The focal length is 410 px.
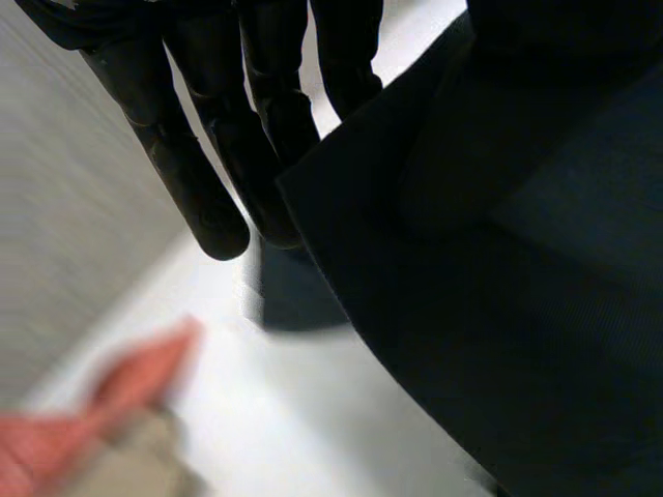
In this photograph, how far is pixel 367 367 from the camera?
0.274m

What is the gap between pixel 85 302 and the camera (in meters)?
0.600

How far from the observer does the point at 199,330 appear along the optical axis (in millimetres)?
467

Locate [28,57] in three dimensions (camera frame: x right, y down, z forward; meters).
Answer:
(-0.401, -0.257, 0.532)

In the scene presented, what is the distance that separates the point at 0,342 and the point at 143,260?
209mm

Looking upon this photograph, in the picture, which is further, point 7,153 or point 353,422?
point 7,153

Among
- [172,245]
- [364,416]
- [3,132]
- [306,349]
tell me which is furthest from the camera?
[172,245]

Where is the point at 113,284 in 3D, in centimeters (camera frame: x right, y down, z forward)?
(-33.4, 4.9, 61.7)

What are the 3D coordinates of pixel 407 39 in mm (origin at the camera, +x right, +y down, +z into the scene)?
(151, -426, 811)

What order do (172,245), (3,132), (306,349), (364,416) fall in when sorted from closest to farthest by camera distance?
1. (364,416)
2. (306,349)
3. (3,132)
4. (172,245)

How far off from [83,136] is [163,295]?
0.859 ft

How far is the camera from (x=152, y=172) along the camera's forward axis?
0.631 meters

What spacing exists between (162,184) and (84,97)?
0.511 ft

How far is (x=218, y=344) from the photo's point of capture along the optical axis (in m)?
0.417

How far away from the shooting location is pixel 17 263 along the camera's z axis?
549 millimetres

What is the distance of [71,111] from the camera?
56.5 centimetres

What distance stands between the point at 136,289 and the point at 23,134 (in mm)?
260

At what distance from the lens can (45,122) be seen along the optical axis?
0.549 metres

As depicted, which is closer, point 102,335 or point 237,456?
point 237,456

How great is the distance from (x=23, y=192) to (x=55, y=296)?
150 millimetres

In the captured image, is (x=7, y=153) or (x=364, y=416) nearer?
(x=364, y=416)

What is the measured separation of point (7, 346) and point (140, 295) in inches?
6.98

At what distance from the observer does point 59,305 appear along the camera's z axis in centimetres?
58.1
